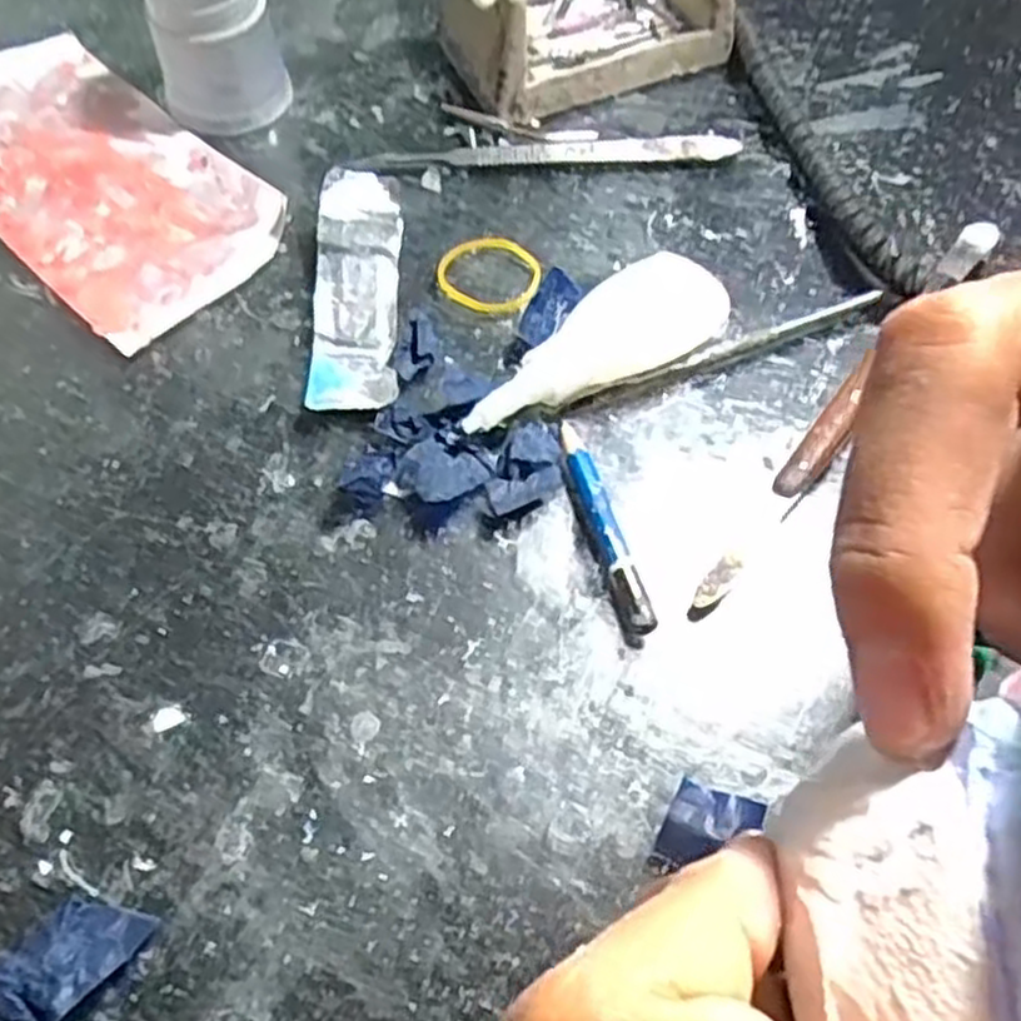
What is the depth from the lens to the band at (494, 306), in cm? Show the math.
Edges: (435, 277), (541, 277)
Physical size across the view ≈ 3.4 cm
Size in pixels = 541 - 435 = 106 px
Focal length ≈ 950 px
Distance = focal length * physical size / size in pixels = 950 * 3.4 / 106 = 30.5 cm
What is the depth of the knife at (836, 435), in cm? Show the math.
Edges: (988, 223), (689, 619)
Physical size across the view ≈ 14.5 cm
Size in pixels = sqrt((988 - 689)^2 + (619 - 223)^2) = 496 px
Distance = focal length * physical size / size in pixels = 950 * 14.5 / 496 = 27.8 cm
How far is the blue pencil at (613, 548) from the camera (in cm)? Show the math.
Edges: (560, 426), (644, 638)
Physical size across the view ≈ 6.2 cm
Size in pixels = sqrt((644 - 560)^2 + (638 - 426)^2) = 228 px
Distance = focal length * physical size / size in pixels = 950 * 6.2 / 228 = 25.8 cm
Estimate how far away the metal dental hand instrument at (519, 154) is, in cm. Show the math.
Edges: (351, 161), (741, 146)
Physical size across the view ≈ 13.8 cm
Size in pixels = sqrt((741 - 351)^2 + (161 - 146)^2) = 390 px
Distance = focal length * physical size / size in pixels = 950 * 13.8 / 390 = 33.6 cm
